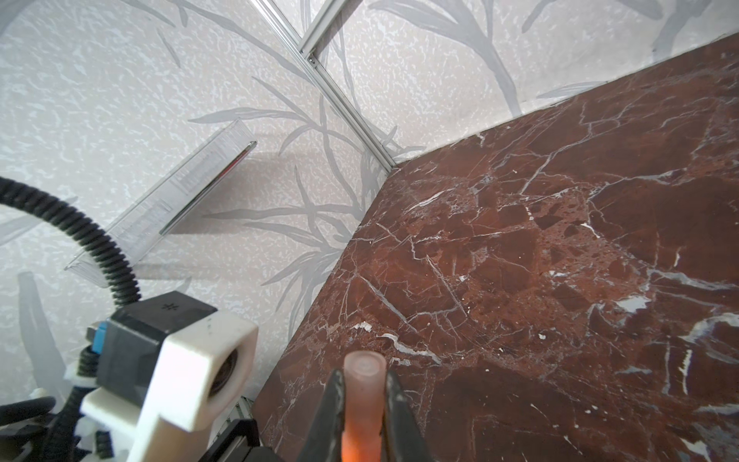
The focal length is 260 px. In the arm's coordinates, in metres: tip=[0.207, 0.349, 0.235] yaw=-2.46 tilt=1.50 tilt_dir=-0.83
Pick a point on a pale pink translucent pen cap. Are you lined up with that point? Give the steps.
Pale pink translucent pen cap: pixel (365, 366)
Where the gripper would land if it went straight down: below the image
Offset right in the image ≈ 0.009 m
Offset up in the image ≈ -0.002 m
Image right, in the arm's axes = (cos(yaw), sin(yaw)) = (cos(-2.46), sin(-2.46)) = (-0.777, -0.630)
Image up, in the arm's axes = (-sin(yaw), cos(yaw)) = (0.630, -0.777)
Move = offset right * image right + offset up * image up = 0.009 * (-0.777, -0.630) + (-0.002) * (0.630, -0.777) = (-0.008, -0.004) m
Goal = tip + move = (0.207, 0.349) + (-0.008, -0.004) = (0.199, 0.345) m
Distance to move = sqrt((-0.008)^2 + (-0.004)^2) = 0.009 m
Lined up (within 0.02 m)? 0.009 < 0.02, so yes
